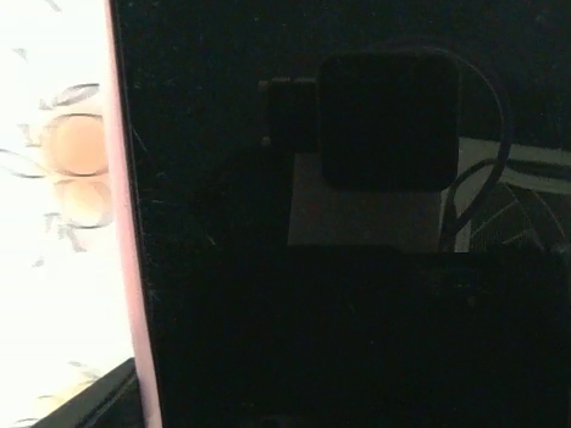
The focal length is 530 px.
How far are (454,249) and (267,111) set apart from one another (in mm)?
35

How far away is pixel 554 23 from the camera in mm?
72

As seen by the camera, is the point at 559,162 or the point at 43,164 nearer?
the point at 559,162

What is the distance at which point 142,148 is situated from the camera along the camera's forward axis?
83 mm

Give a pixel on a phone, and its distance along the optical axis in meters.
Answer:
(349, 214), 0.080 meters

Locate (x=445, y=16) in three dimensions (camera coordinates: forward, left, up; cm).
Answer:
(7.4, -2.4, 2.9)

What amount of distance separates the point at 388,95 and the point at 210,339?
1.87 inches

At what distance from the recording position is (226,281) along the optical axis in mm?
85

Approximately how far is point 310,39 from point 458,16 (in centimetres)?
2.2

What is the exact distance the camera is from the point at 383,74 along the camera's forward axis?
3.01 inches

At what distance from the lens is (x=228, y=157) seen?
81 mm

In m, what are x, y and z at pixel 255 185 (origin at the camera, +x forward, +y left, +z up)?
(0.082, 0.004, 0.004)

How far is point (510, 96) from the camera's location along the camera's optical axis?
75 millimetres

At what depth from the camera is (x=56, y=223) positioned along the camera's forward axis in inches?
3.82

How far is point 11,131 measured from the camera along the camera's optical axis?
0.095m
